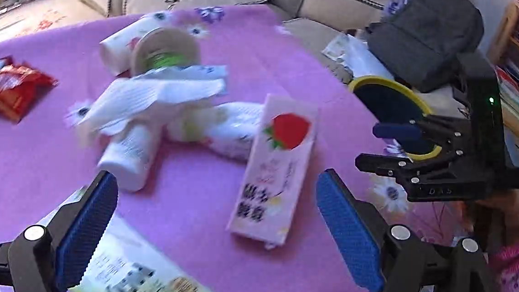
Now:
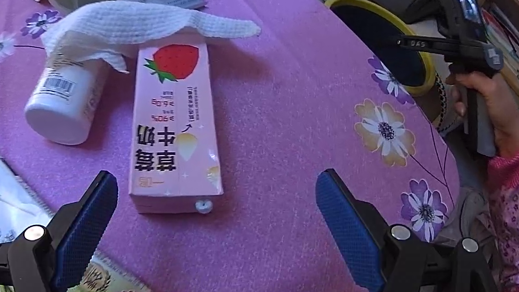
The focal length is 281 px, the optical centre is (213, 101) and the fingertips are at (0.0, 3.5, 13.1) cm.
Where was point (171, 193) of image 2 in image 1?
[254, 235]
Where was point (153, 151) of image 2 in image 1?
[251, 204]
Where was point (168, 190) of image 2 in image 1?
[252, 232]
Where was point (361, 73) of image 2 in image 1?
[376, 149]
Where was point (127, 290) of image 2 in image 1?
out of view
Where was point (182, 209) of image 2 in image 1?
[255, 245]
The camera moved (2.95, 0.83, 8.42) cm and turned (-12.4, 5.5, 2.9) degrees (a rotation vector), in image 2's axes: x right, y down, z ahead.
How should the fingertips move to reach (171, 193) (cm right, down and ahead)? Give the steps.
In image 1: (254, 235)
Lens distortion: too large to triangulate
Depth ≈ 13.5 cm
Right of the camera ≈ -2.1 cm
Down from the camera ≈ 4.6 cm
Offset = (right, down, depth) − fingertips = (-2.1, 4.6, 13.5) − (0.0, 3.5, 13.1) = (-2.1, 1.1, 0.4) cm
If I closed now, would that point be between the fingertips? maybe
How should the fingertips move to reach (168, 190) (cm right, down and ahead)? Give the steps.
In image 1: (252, 232)
Lens distortion: too large to triangulate
Depth ≈ 13.6 cm
Right of the camera ≈ -2.3 cm
Down from the camera ≈ 4.5 cm
Offset = (right, down, depth) − fingertips = (-2.3, 4.5, 13.6) − (0.0, 3.5, 13.1) = (-2.3, 1.0, 0.5) cm
If I closed now, would that point be between the fingertips? maybe
